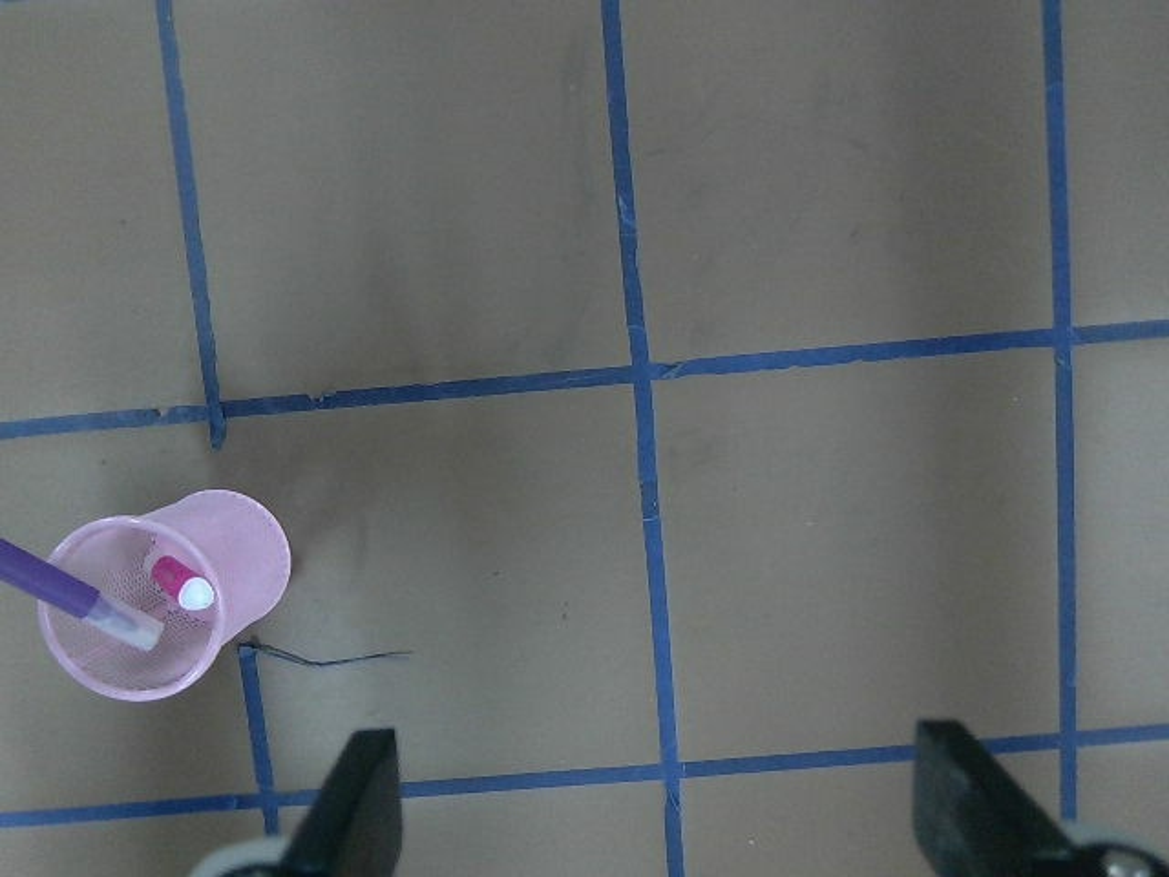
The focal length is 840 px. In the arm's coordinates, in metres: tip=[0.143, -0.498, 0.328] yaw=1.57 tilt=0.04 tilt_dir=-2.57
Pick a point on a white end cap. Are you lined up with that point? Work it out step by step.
White end cap: at (130, 625)
Where the gripper would land: (624, 506)
Gap right in the picture ≈ -0.236 m
Gap up in the picture ≈ -0.041 m
Picture right, in the arm's axes = (cos(yaw), sin(yaw)) = (cos(1.57), sin(1.57)) = (0.001, 1.000)
Picture up, in the arm's axes = (-sin(yaw), cos(yaw)) = (-1.000, 0.001)
Move = gap right × picture right + gap up × picture up = -0.236 × (0.001, 1.000) + (-0.041) × (-1.000, 0.001) = (0.041, -0.236) m
New position = tip + move = (0.143, -0.498) + (0.041, -0.236) = (0.184, -0.734) m
Distance to move = √(0.041² + (-0.236)²) = 0.240 m
Lined up (within 0.02 m)? 0.240 ≥ 0.02, so no
